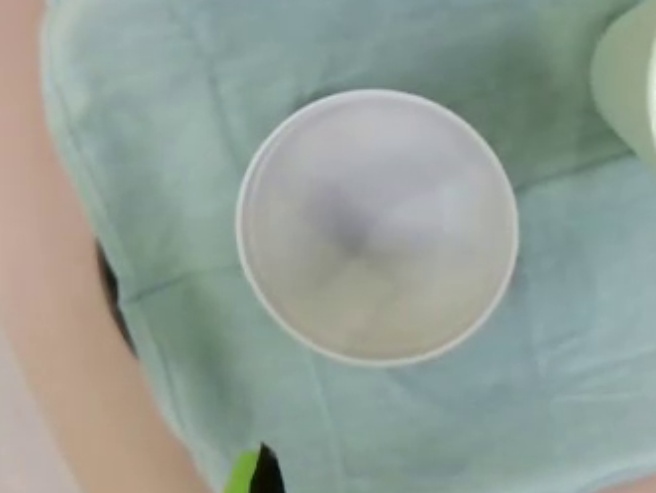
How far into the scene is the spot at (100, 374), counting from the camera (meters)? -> 0.374 metres
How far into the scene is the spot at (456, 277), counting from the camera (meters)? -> 0.312 metres
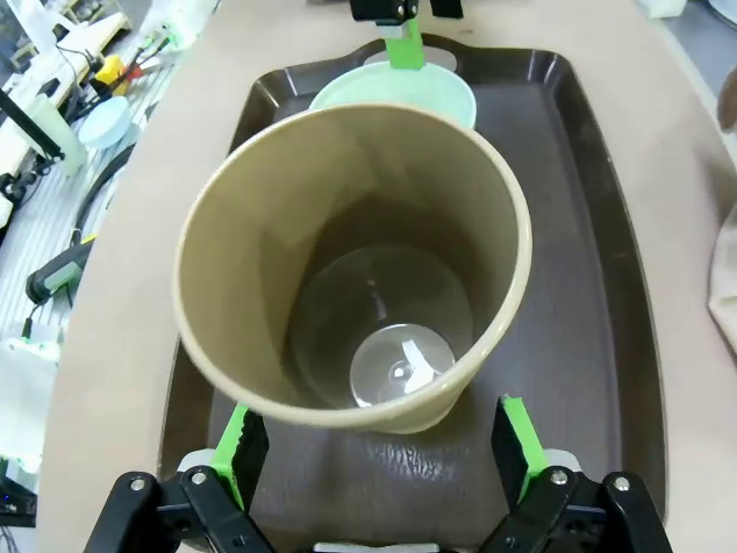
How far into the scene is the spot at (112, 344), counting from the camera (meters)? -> 0.291 metres
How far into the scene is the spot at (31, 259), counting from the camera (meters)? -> 0.580 metres
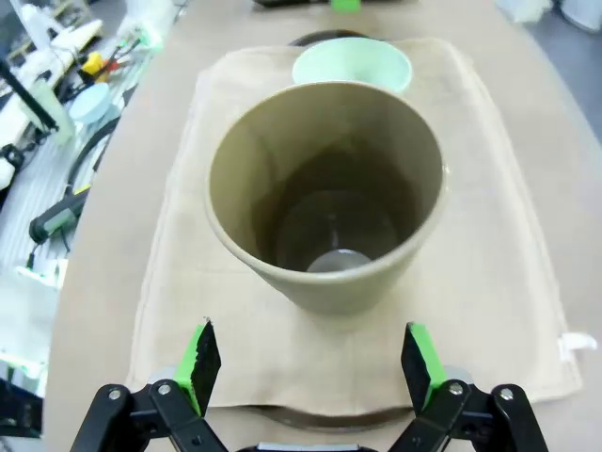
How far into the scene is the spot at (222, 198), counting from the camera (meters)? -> 0.129 metres
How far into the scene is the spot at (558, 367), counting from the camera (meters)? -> 0.198 metres
